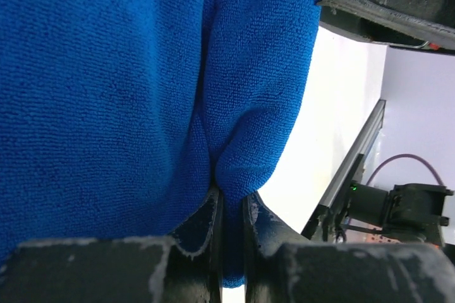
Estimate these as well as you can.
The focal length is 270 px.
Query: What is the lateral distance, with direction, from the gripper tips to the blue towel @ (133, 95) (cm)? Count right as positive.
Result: -3.6
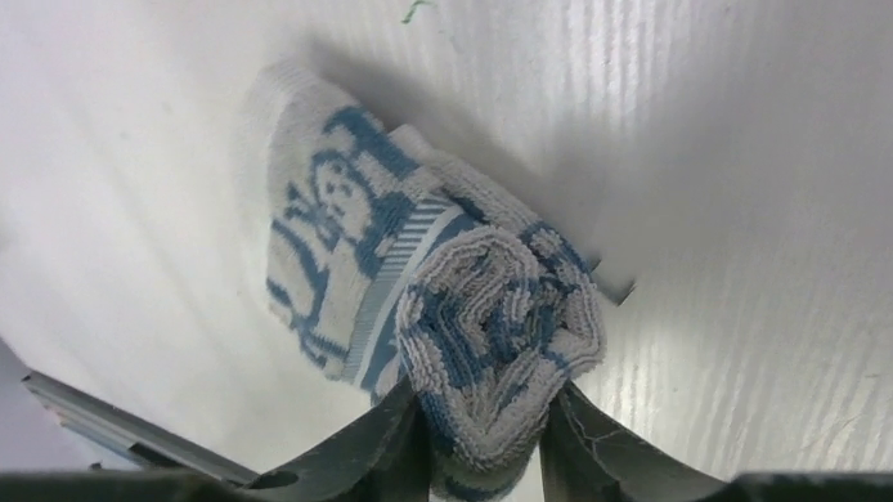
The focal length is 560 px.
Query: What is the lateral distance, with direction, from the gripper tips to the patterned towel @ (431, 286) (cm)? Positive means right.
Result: -1.2
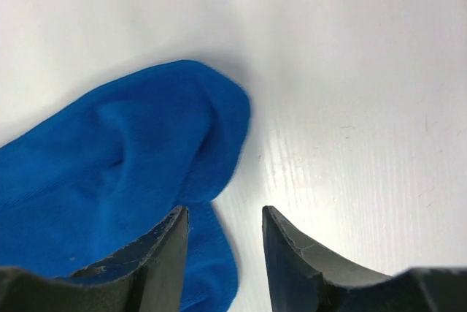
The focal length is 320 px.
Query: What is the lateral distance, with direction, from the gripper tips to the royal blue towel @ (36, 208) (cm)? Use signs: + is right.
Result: -13.4
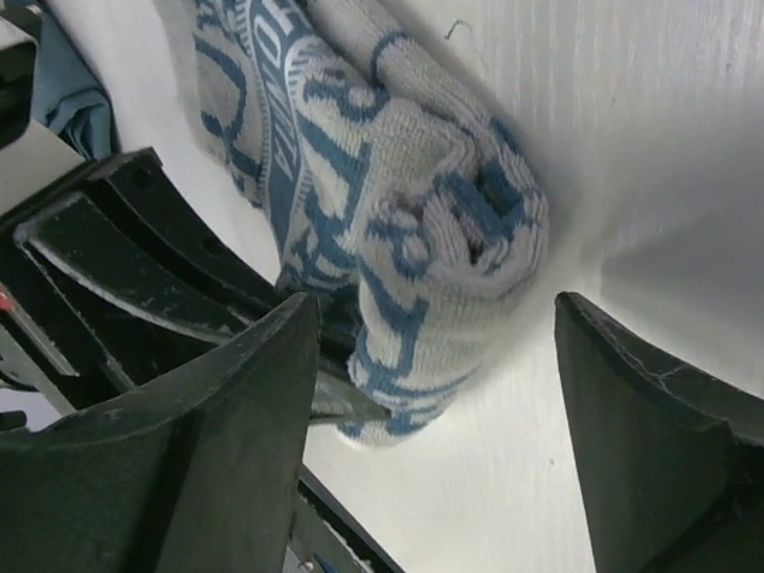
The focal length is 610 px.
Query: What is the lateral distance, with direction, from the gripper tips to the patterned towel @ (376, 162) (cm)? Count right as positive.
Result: -1.6
